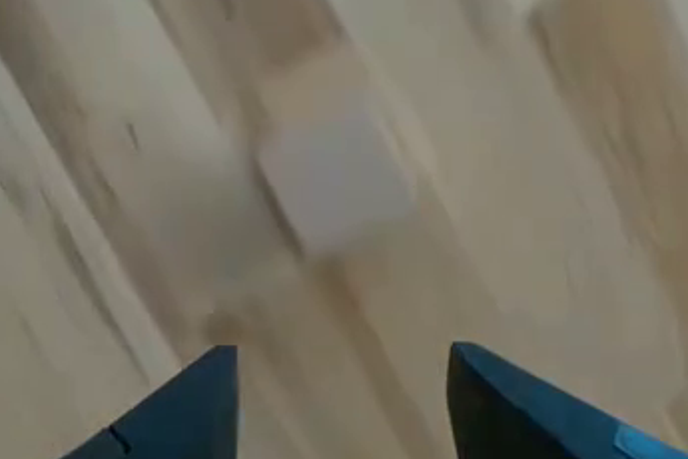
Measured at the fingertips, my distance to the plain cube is 0.087m.
